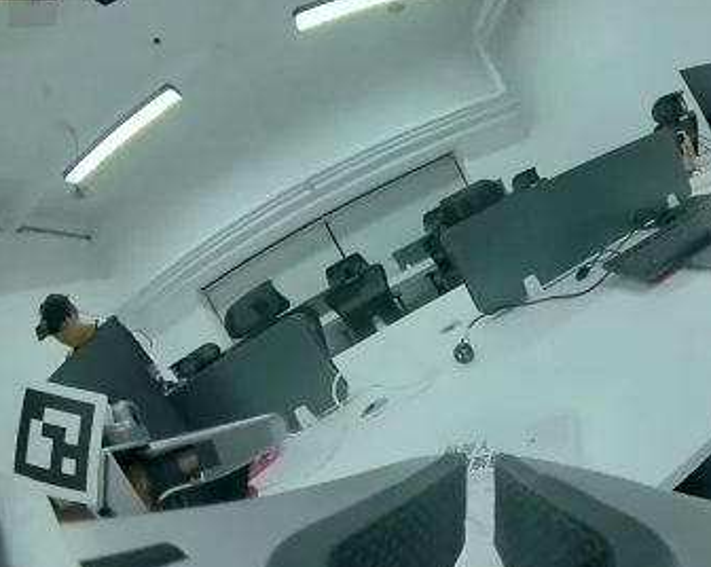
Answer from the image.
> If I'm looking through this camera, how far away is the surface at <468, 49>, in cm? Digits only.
308.9
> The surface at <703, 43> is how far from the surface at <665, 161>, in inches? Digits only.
64.4
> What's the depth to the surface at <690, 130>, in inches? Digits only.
45.1
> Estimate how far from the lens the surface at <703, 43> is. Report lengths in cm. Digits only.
91.5
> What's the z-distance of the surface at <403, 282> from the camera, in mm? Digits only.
3367
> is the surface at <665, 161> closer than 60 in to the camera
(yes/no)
Yes
